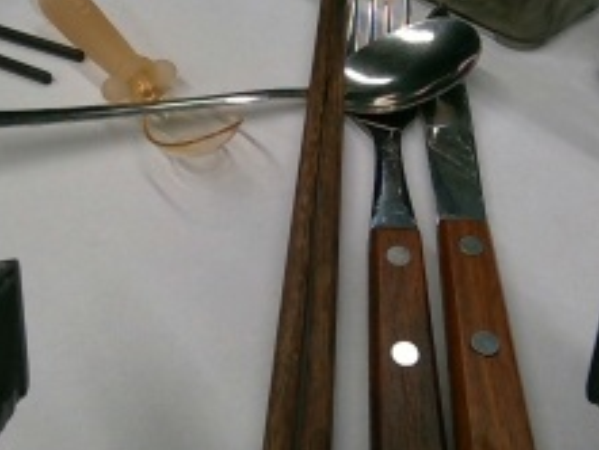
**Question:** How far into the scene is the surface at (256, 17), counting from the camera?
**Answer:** approximately 9.2 in

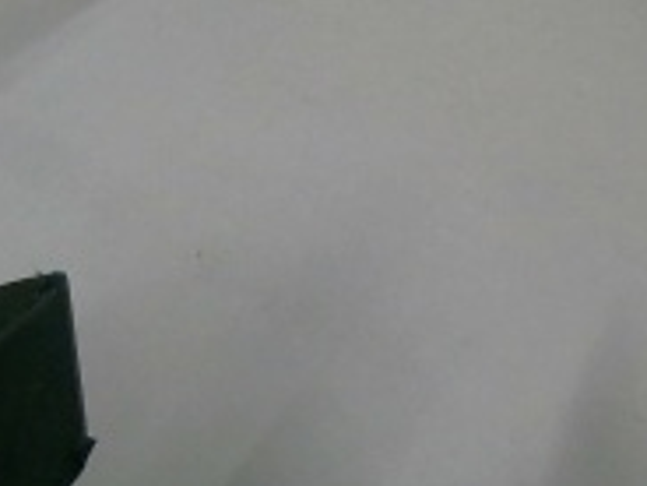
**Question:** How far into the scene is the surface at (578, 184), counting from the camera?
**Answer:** approximately 6.7 in

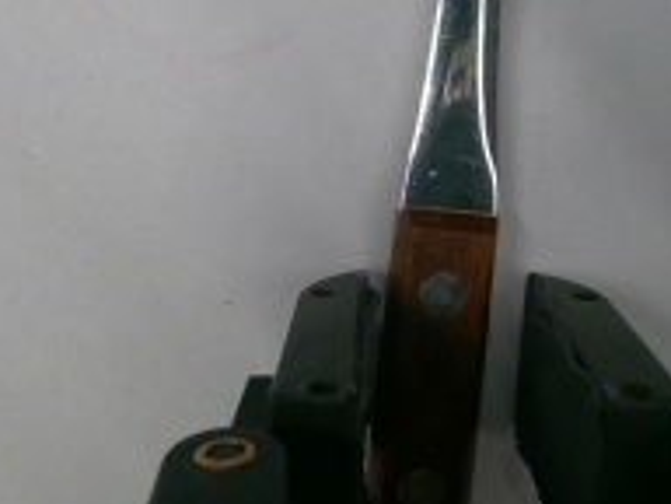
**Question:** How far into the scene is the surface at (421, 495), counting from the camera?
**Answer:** approximately 3.3 in

